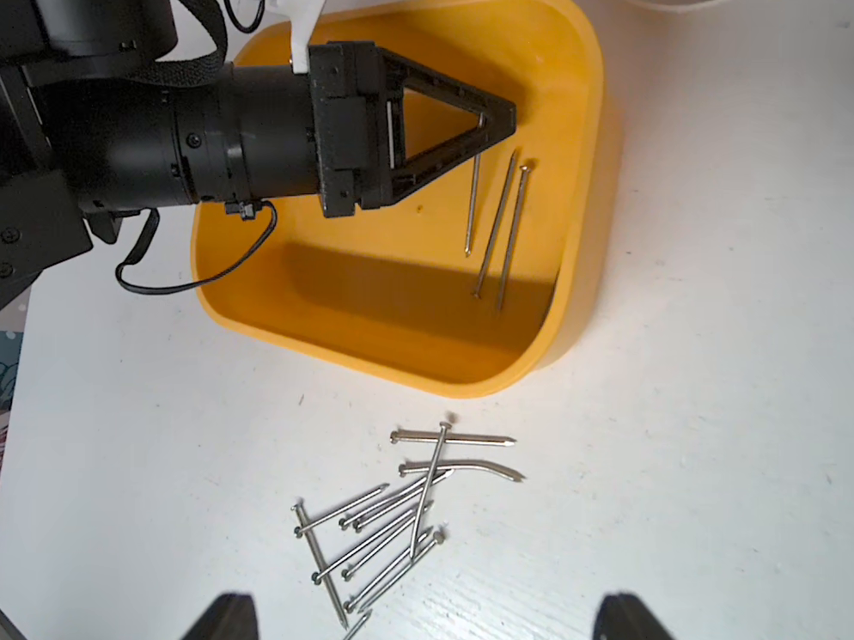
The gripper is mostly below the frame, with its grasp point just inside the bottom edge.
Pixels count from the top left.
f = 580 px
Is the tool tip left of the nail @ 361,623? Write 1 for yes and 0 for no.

0

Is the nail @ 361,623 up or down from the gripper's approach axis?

down

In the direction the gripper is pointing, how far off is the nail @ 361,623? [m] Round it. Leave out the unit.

0.15

